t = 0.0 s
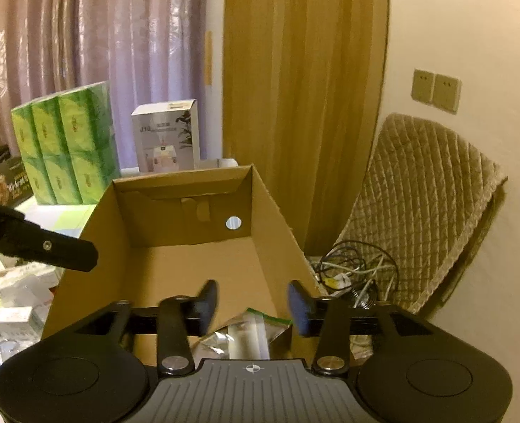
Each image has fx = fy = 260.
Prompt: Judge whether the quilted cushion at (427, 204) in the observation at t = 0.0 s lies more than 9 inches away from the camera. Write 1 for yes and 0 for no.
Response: 1

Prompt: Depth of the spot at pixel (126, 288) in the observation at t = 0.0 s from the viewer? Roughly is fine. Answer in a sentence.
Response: The spot at pixel (126, 288) in the observation at t = 0.0 s sits about 13 inches away.

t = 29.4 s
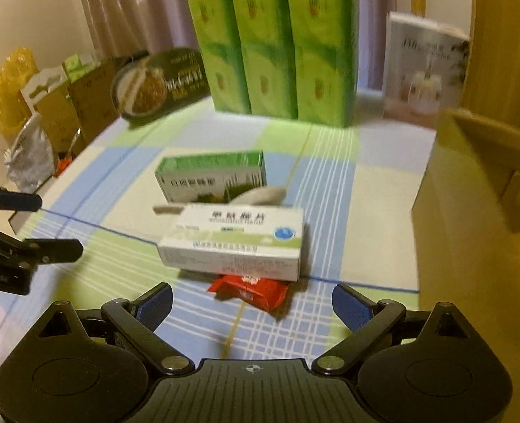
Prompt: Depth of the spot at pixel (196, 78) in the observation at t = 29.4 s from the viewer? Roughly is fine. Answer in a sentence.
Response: It's roughly 19 inches from the lens.

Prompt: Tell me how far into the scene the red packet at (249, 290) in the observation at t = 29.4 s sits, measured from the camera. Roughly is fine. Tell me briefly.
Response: Close to 8 inches.

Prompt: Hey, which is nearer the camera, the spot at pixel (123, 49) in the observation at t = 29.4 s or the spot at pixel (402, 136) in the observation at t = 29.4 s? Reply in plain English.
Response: Should be the spot at pixel (402, 136) in the observation at t = 29.4 s.

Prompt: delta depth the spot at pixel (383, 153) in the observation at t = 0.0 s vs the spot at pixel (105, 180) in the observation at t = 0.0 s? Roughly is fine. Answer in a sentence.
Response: The spot at pixel (383, 153) in the observation at t = 0.0 s is farther by 8 inches.

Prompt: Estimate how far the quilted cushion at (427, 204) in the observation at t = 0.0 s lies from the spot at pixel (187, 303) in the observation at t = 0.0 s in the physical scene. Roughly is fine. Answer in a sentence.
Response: That's roughly 25 inches.

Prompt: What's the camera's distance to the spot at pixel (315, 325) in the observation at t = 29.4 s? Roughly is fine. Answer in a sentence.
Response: It's 8 inches away.

